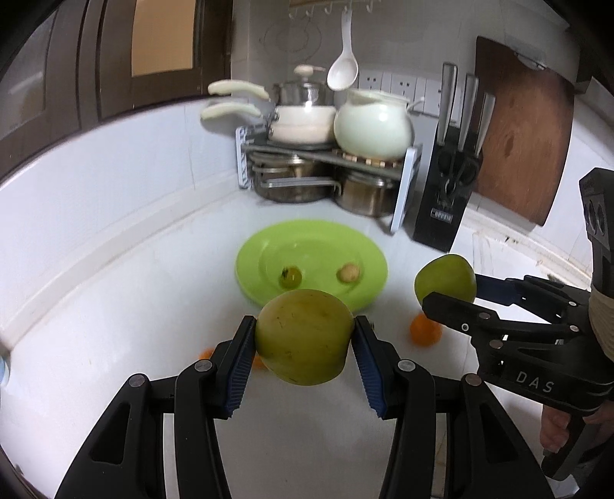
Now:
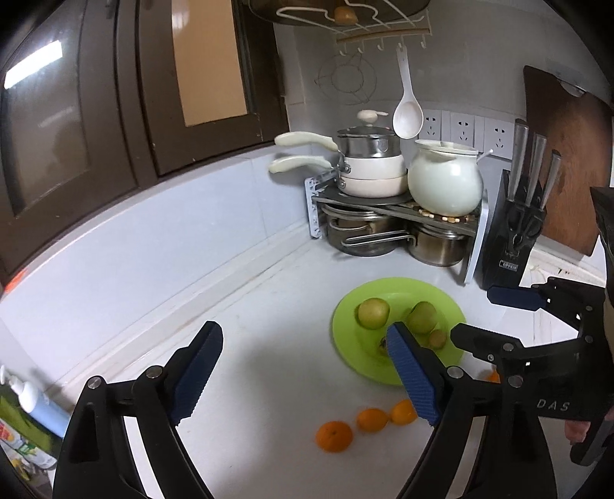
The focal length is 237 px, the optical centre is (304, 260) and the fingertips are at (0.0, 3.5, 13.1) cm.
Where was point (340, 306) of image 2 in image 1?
[251, 242]
